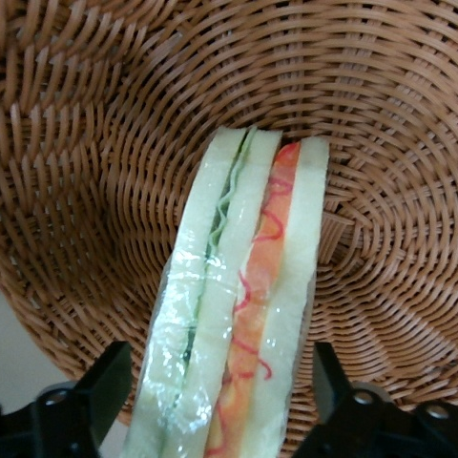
TCP approach distance the reddish-brown wicker basket seen at (421, 191): 1 cm
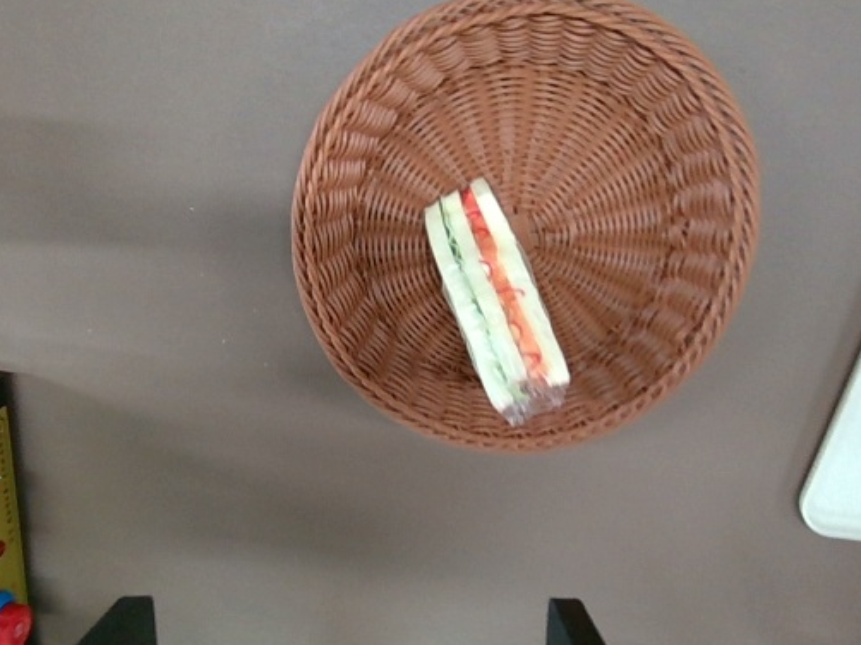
TCP approach distance the sandwich seen at (494, 301): 25 cm
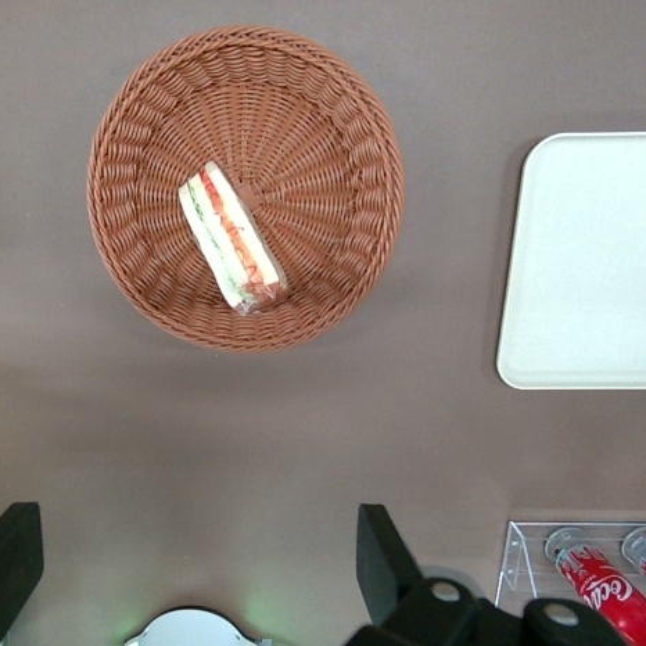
TCP approach distance the sandwich seen at (230, 239): 33 cm
